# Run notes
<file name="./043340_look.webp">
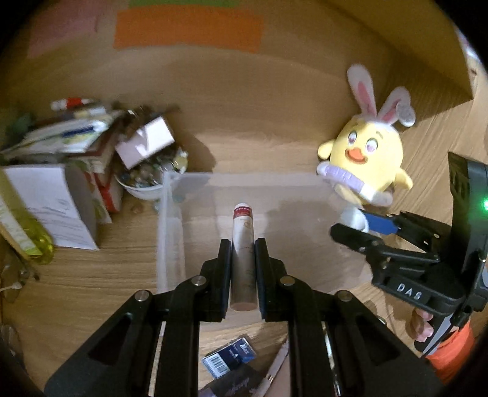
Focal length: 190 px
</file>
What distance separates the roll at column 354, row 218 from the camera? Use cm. The roll at column 354, row 218 is at a depth of 18cm.
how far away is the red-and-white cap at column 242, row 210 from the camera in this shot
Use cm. Looking through the camera, the red-and-white cap at column 242, row 210 is about 14cm away.
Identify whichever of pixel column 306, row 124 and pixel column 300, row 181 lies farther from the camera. As for pixel column 306, row 124 and pixel column 300, row 181, the farther away is pixel column 306, row 124.
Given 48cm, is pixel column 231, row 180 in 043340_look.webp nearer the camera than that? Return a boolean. true
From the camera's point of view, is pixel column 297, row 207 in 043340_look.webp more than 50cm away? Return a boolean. false
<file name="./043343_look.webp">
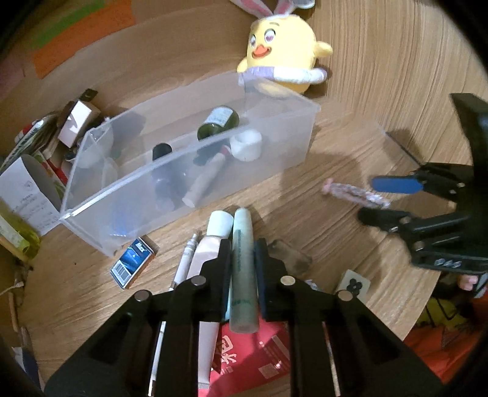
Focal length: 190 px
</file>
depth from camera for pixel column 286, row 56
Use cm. Pixel column 286, row 56 appears at a camera distance of 24cm.
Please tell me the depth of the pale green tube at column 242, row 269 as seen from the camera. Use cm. The image puts the pale green tube at column 242, row 269 at a depth of 10cm.
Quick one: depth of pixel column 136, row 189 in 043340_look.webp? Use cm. The camera is separated from pixel column 136, row 189 in 043340_look.webp by 20cm.
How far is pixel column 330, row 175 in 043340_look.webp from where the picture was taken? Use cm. The distance from the camera to pixel column 330, row 175 in 043340_look.webp comes out to 31cm.
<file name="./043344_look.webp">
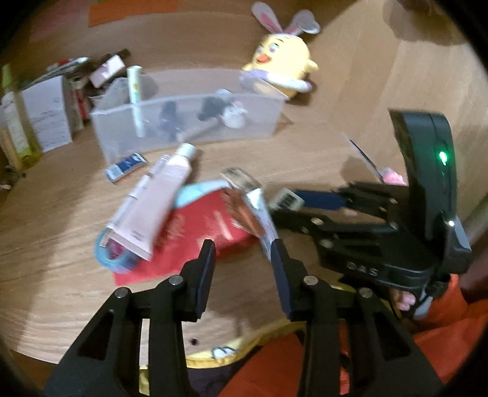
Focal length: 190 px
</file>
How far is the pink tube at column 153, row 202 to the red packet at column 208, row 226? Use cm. The segment joining the pink tube at column 153, row 202 and the red packet at column 208, row 226 has a length of 5cm.
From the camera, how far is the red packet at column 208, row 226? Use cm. The image puts the red packet at column 208, row 226 at a depth of 14cm.
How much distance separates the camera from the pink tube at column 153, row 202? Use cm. The distance from the camera to the pink tube at column 153, row 202 comes out to 15cm.
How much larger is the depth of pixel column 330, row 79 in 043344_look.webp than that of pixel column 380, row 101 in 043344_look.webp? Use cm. The difference in camera distance, pixel column 330, row 79 in 043344_look.webp minus pixel column 380, row 101 in 043344_look.webp, is 8cm.
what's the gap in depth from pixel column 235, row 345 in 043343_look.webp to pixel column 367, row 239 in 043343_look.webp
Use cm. The offset in depth of pixel column 367, row 239 in 043343_look.webp relative to pixel column 235, row 345 in 043343_look.webp is 5cm.
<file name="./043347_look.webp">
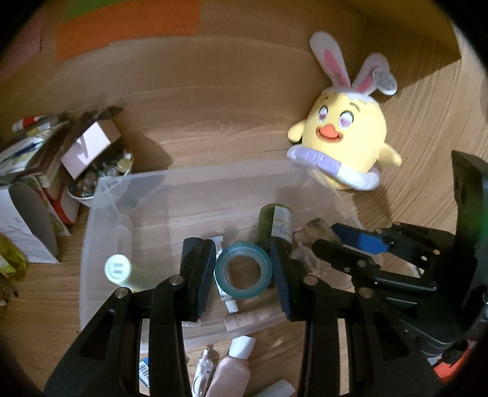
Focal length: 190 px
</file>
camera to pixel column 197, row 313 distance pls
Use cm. The z-distance from the camera to pixel column 197, row 313 is 6cm.
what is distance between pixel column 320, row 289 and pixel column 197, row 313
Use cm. Measured point to point, pixel column 320, row 289 and pixel column 197, row 313 are 5cm apart.
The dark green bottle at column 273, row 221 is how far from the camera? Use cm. The camera sees the dark green bottle at column 273, row 221 at a depth of 19cm.
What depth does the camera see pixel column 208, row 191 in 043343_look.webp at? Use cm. The camera is separated from pixel column 208, row 191 in 043343_look.webp by 17cm.
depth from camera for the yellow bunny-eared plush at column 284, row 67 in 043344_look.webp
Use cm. The yellow bunny-eared plush at column 284, row 67 in 043344_look.webp sits 32cm from the camera.
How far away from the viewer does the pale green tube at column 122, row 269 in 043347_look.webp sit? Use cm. The distance from the camera to the pale green tube at column 122, row 269 in 043347_look.webp comes out to 7cm.
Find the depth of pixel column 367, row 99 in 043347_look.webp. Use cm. Looking through the camera, pixel column 367, row 99 in 043347_look.webp is about 22cm away.
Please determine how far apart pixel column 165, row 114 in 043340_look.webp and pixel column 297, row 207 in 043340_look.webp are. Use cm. Pixel column 165, row 114 in 043340_look.webp and pixel column 297, row 207 in 043340_look.webp sit about 26cm from each other.
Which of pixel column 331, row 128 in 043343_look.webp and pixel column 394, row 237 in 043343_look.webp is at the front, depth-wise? Depth-wise, of pixel column 331, row 128 in 043343_look.webp and pixel column 394, row 237 in 043343_look.webp, the nearer is pixel column 394, row 237 in 043343_look.webp.
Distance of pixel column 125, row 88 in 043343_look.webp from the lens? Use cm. The distance from the camera to pixel column 125, row 88 in 043343_look.webp comes out to 26cm.
